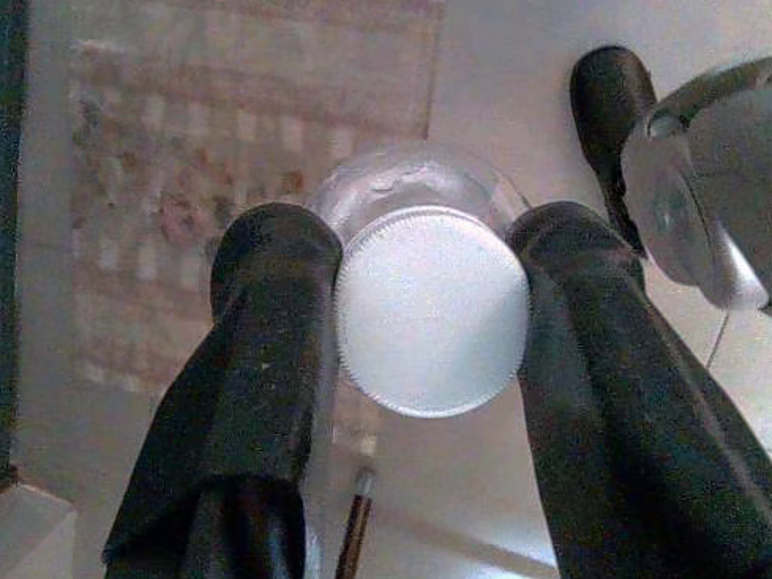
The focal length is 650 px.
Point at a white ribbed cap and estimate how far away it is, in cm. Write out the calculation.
Pixel: (433, 294)
Opposite edges: (431, 207), (431, 417)
Span in pixels = 417 − 207 = 210 px
Real span ≈ 3.1 cm
Depth = focal length × real span / span in pixels = 650 × 3.1 / 210 = 9.6 cm
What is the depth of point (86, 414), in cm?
82.0
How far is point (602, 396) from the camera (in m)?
0.065
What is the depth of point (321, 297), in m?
0.077
